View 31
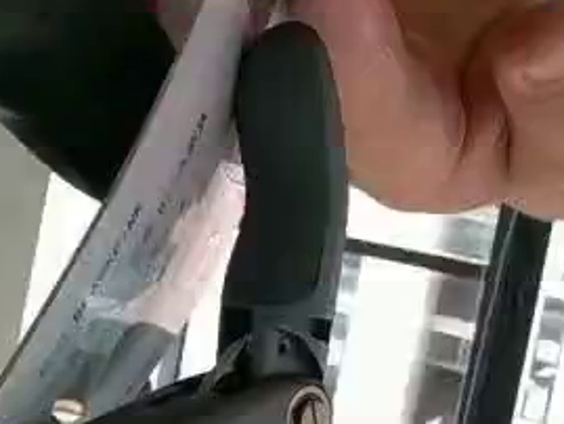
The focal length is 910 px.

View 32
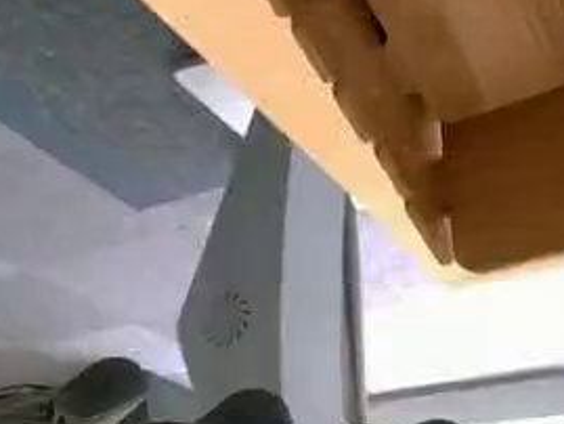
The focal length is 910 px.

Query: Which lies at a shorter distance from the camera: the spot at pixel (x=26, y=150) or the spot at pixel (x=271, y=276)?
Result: the spot at pixel (x=271, y=276)
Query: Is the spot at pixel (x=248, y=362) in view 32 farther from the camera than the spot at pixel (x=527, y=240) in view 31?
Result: nope
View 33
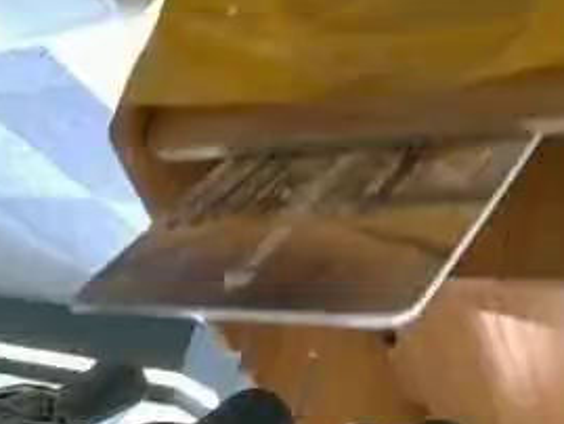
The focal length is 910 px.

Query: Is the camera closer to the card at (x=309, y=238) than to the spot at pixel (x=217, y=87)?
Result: yep
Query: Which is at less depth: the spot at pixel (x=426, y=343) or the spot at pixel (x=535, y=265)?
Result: the spot at pixel (x=535, y=265)
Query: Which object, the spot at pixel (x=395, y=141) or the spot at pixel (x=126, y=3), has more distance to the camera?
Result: the spot at pixel (x=126, y=3)
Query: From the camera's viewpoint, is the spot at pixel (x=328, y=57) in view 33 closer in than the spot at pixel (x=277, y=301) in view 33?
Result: nope
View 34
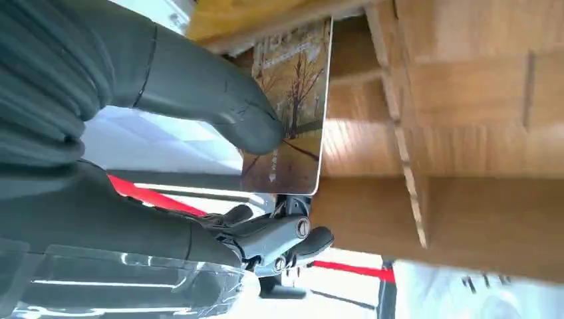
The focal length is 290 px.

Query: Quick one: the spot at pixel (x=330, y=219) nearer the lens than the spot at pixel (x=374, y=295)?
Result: yep
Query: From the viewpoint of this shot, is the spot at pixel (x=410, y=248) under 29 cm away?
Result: yep
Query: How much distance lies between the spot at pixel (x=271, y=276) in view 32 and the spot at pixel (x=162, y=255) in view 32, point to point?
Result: 104 cm
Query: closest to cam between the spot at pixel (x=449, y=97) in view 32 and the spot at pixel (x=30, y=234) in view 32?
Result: the spot at pixel (x=449, y=97) in view 32
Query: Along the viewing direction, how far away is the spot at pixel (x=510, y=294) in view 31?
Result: 314 cm
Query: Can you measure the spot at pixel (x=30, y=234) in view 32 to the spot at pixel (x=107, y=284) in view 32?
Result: 34 cm
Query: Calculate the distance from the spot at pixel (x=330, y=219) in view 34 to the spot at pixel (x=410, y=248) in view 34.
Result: 7 cm
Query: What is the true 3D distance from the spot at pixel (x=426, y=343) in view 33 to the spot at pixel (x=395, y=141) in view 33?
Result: 11 cm
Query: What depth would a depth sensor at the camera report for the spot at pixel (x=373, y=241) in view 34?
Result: 24 cm
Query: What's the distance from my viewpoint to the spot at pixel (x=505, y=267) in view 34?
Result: 19 cm
